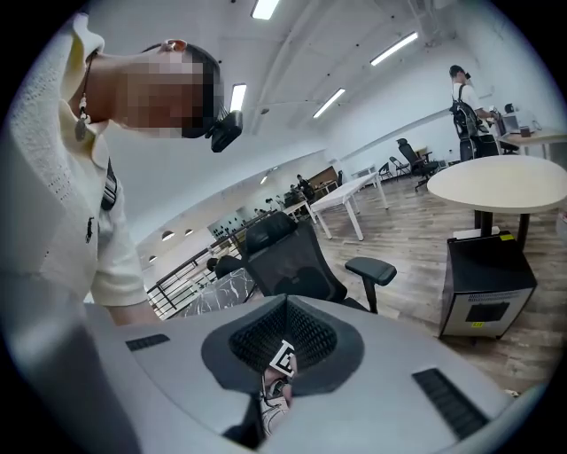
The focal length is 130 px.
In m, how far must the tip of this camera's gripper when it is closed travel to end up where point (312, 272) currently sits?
0.750

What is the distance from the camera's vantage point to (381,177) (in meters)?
4.542

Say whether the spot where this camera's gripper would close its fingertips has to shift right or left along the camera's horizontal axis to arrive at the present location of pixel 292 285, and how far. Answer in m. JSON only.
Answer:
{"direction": "right", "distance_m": 0.052}

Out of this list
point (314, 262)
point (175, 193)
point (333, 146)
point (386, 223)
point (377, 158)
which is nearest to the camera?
point (314, 262)

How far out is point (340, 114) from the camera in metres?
4.168

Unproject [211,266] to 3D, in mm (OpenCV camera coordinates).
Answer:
(-1383, 713, 2231)

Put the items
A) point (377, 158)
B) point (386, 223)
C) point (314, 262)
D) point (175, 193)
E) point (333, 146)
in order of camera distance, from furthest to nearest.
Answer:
1. point (333, 146)
2. point (377, 158)
3. point (175, 193)
4. point (386, 223)
5. point (314, 262)

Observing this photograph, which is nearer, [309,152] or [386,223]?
[386,223]

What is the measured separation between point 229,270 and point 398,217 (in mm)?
3096

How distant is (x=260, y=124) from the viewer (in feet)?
12.304

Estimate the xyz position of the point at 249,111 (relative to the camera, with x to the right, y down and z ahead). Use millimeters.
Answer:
(-1034, -3329, 2985)

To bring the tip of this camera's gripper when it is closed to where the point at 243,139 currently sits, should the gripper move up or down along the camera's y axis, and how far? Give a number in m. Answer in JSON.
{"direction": "up", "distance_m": 3.054}

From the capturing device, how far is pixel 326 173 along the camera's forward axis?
6.396 m

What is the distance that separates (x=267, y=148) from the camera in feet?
14.090

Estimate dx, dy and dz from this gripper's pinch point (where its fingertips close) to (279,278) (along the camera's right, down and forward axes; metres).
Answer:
(-0.033, 0.275, 0.720)

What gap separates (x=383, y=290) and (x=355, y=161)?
5.743 meters

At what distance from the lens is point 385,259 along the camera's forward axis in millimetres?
1393

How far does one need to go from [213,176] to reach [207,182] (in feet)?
0.821

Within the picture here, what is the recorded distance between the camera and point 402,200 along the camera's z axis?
2.432 meters

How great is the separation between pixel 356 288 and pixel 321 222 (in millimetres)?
1615

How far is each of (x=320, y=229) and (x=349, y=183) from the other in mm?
1479

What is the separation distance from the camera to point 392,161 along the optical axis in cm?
369.8

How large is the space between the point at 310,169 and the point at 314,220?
329.6 centimetres

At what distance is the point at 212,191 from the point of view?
359.9 cm

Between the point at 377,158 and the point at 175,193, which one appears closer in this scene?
the point at 175,193

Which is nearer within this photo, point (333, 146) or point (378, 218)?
point (378, 218)

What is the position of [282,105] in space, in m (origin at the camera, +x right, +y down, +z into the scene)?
(-0.109, -3.795, 3.221)
